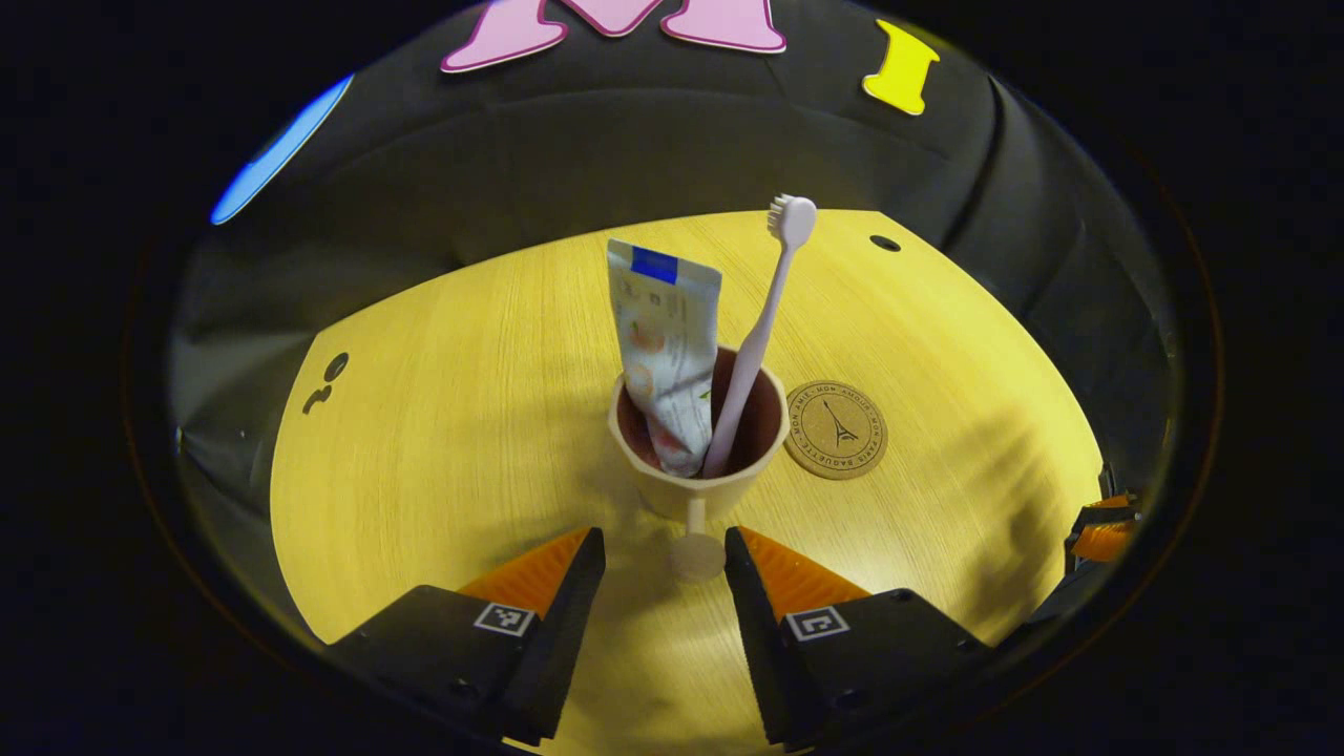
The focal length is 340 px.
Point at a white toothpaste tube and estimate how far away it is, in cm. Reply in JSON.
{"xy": [665, 287], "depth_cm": 9.8}
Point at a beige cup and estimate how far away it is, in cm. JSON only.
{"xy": [693, 500], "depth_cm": 12.8}
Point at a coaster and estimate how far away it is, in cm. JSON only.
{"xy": [837, 426], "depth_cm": 23.5}
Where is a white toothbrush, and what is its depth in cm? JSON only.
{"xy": [791, 218], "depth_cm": 9.6}
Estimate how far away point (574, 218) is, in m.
0.36
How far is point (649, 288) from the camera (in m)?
0.10
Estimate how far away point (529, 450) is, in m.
0.23
